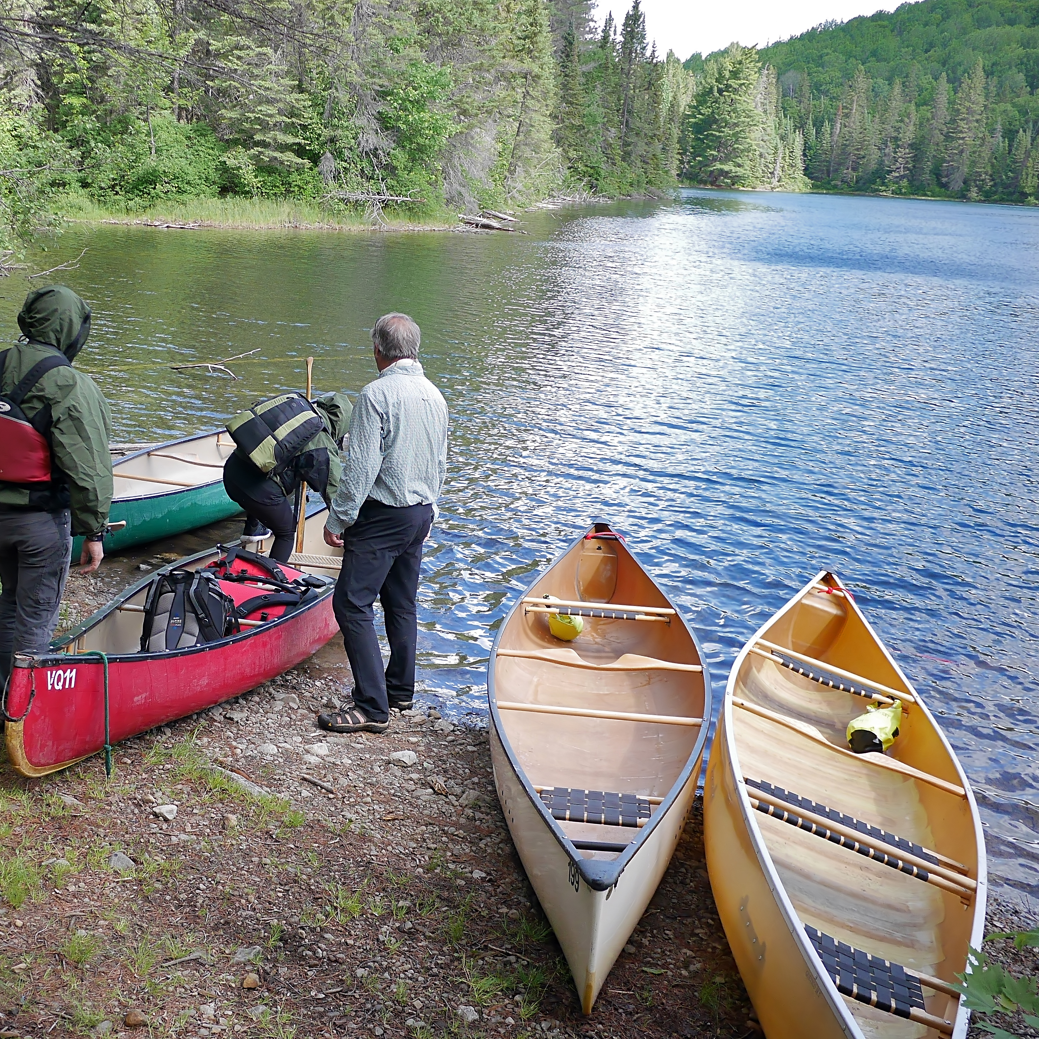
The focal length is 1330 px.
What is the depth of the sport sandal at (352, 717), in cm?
578.0
